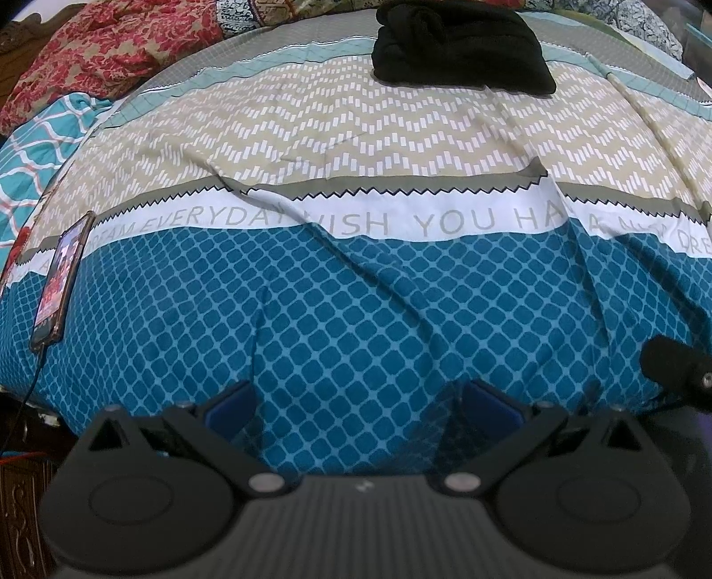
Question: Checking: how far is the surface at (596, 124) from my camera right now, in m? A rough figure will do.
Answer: 0.23

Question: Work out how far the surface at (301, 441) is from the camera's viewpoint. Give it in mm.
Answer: 150

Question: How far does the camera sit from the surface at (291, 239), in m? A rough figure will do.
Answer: 0.20

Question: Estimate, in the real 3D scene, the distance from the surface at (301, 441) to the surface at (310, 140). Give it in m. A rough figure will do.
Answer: 0.23

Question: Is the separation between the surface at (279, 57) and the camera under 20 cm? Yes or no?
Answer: no

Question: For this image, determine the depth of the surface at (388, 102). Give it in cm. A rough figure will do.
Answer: 28

